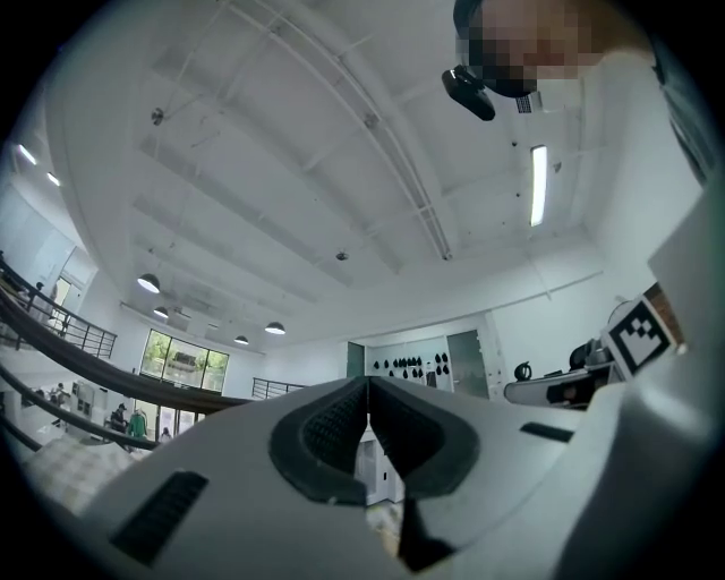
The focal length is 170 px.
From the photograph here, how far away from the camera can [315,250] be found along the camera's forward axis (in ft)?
11.68

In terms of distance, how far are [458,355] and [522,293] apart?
103.99 inches

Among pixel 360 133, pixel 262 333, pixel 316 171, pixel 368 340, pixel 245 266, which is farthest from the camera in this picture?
pixel 262 333

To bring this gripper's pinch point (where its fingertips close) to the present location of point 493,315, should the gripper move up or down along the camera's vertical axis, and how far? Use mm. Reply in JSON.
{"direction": "down", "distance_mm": 402}

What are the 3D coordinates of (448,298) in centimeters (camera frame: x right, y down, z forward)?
(159.1, 17.9, 305.2)

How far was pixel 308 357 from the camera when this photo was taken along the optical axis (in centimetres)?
496.6

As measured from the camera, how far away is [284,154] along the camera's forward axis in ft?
5.92

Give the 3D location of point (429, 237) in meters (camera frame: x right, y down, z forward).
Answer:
(1.141, -0.907, 2.799)

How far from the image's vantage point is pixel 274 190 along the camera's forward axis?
2.32 meters

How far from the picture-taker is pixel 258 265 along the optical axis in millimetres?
3875

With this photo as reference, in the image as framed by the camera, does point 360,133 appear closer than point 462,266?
Yes

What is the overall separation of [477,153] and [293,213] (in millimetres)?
2974

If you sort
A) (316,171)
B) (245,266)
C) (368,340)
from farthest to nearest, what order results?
(368,340), (245,266), (316,171)

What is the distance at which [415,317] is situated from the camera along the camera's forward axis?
3306 millimetres

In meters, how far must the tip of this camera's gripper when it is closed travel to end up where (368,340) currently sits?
5.37

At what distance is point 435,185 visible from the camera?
1981 mm

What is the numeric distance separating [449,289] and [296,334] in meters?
4.77

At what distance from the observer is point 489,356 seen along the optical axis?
3724mm

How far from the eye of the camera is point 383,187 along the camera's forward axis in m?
2.29

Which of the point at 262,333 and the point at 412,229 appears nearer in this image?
the point at 412,229

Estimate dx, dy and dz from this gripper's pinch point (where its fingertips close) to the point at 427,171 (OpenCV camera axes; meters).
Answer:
(0.783, -1.531, 1.706)

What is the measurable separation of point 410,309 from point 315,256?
93.52 inches

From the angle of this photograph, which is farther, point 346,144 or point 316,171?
point 316,171

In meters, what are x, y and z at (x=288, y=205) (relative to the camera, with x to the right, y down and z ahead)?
(-1.292, -1.420, 2.579)

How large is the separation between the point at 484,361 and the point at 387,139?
518.0 cm

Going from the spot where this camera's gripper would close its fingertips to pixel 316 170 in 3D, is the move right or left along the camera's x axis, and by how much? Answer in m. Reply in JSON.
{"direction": "left", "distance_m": 0.681}

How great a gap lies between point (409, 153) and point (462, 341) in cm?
464.0
